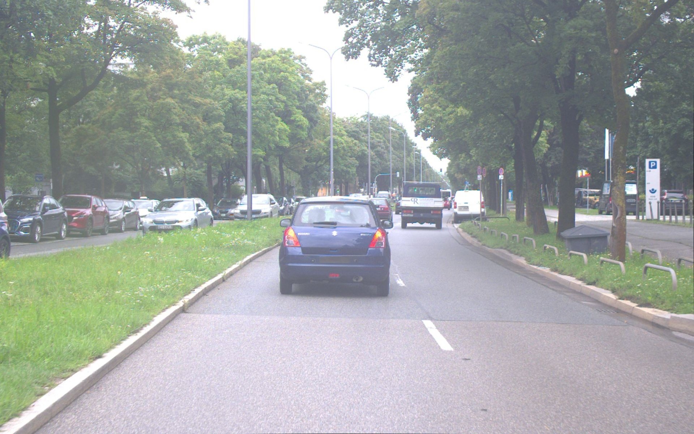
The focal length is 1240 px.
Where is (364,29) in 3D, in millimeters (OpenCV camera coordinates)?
(611, -5683, 38737)

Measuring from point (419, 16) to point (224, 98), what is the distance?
42311 mm

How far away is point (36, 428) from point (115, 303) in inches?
281

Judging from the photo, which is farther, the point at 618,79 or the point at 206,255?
the point at 618,79

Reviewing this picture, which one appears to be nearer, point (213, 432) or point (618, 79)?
point (213, 432)

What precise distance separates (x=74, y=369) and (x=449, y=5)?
22594 mm

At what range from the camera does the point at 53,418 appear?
26.5ft

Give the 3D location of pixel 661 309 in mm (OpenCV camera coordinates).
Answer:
(4377, 1334, 17114)

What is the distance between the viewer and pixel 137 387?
997 centimetres

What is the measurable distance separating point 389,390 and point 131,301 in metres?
5.44

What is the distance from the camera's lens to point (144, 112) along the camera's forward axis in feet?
235

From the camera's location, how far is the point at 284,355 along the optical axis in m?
12.3

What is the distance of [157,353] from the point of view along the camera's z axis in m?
12.2

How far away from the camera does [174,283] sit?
684 inches

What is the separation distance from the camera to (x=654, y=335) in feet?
50.7

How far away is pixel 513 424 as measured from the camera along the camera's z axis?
340 inches

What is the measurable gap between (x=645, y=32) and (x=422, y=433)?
20597mm

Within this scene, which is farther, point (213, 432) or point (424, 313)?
point (424, 313)

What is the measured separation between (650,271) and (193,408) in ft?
49.7

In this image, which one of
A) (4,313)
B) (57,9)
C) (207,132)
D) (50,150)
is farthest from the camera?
(207,132)

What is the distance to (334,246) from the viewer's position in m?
17.7

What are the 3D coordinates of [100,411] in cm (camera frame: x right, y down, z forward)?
(-176, 143, 894)

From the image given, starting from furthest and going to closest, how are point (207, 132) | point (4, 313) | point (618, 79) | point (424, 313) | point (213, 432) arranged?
1. point (207, 132)
2. point (618, 79)
3. point (424, 313)
4. point (4, 313)
5. point (213, 432)
